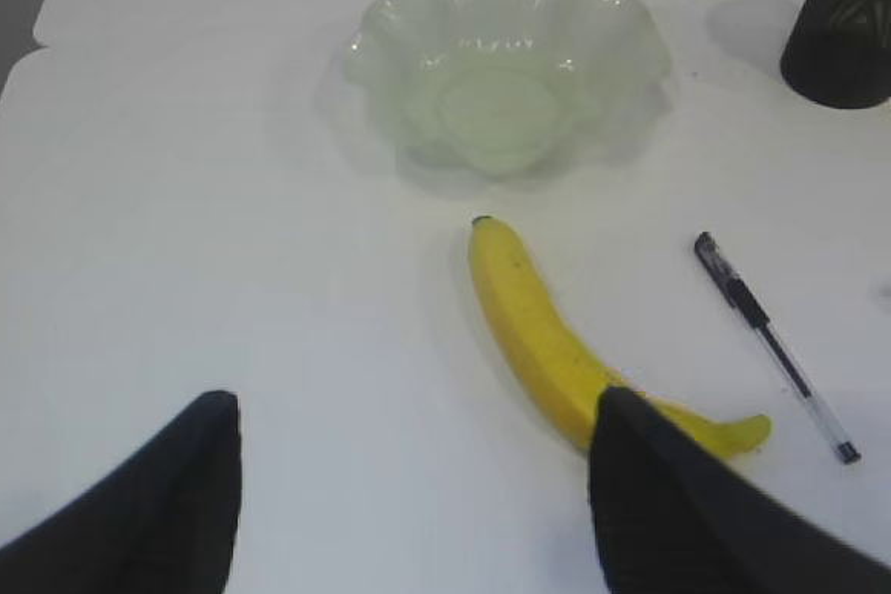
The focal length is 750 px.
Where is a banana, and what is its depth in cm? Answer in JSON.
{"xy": [539, 330], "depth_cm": 39.7}
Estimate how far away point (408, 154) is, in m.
0.531
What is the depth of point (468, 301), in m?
0.454
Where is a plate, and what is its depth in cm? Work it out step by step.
Pixel: (370, 52)
Opposite edges: (365, 98), (659, 35)
Apparent size = √((659 − 365)² + (98 − 35)²) = 301 px
Actual size ≈ 20.6 cm
Depth = focal length × actual size / apparent size = 750 × 20.6 / 301 = 51.3 cm
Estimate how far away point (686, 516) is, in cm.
8.5
